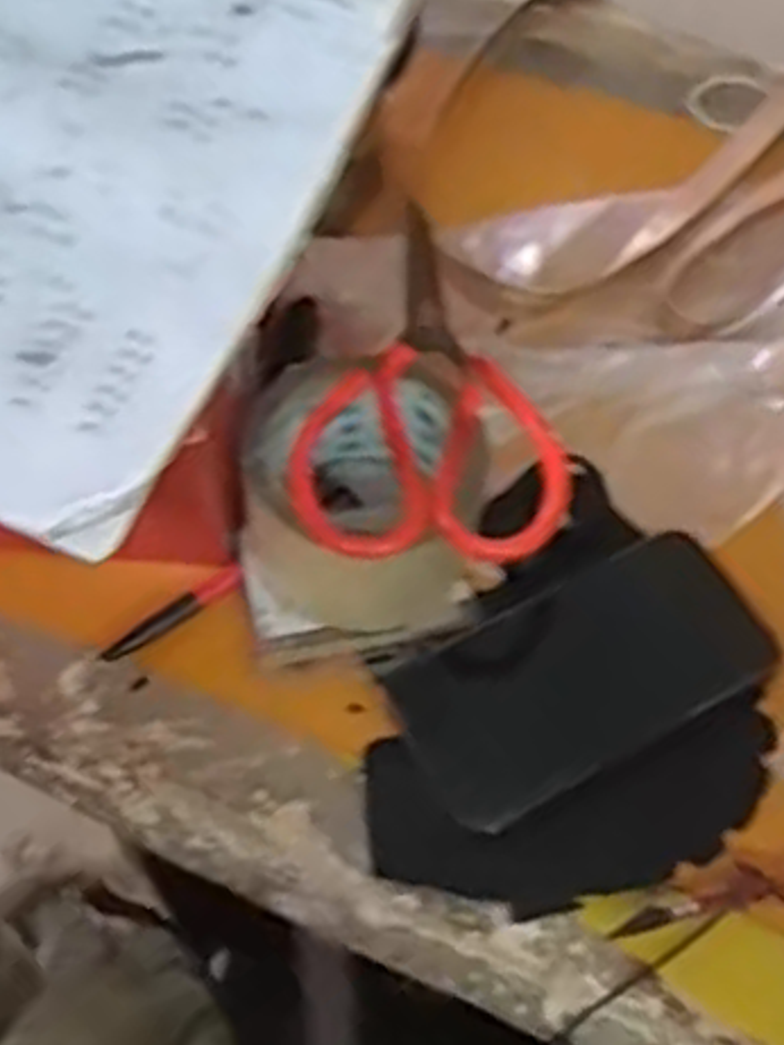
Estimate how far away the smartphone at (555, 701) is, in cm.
55.6
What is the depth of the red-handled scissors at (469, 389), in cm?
56.5
